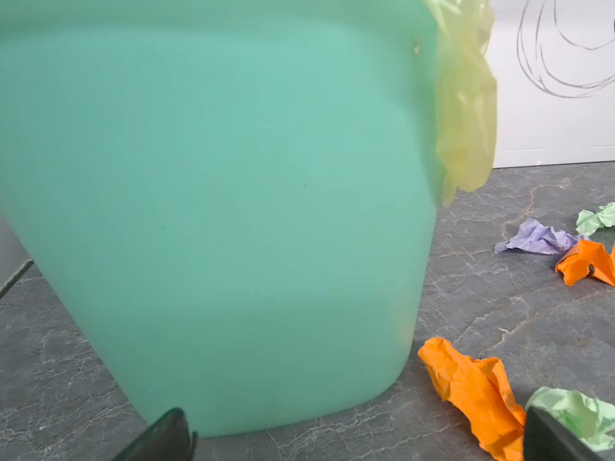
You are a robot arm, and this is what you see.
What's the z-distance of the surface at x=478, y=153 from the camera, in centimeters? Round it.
roughly 13 cm
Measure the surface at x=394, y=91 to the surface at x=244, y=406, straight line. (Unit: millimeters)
roughly 169 mm
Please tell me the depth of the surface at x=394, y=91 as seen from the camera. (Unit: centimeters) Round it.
roughly 11 cm
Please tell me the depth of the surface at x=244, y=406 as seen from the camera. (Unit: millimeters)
roughly 200 mm
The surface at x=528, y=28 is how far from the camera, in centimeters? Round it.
roughly 43 cm
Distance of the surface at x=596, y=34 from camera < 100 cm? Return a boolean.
true
